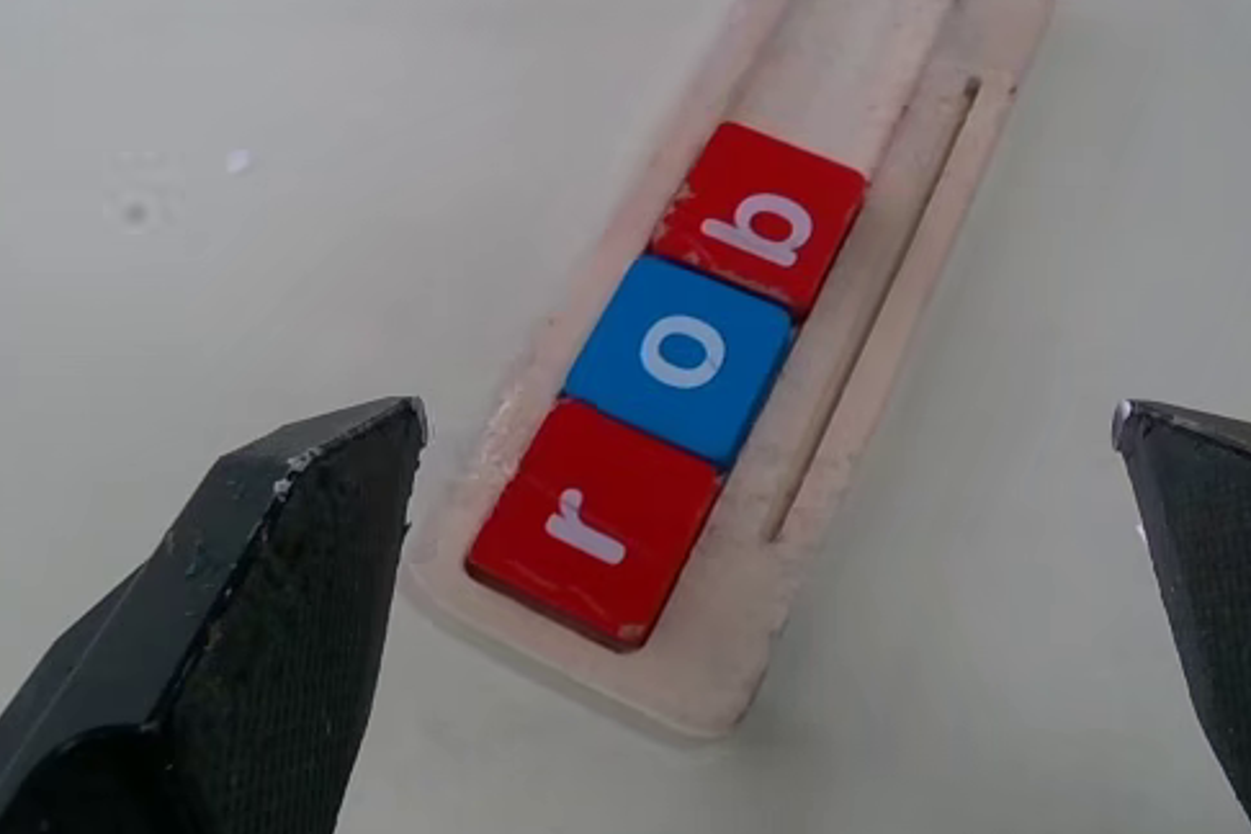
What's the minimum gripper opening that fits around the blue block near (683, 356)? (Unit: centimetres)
3.2
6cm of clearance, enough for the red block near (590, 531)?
yes
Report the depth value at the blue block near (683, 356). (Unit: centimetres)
17.6
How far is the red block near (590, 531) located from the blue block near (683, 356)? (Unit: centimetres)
3.4
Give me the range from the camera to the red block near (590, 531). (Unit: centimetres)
16.3
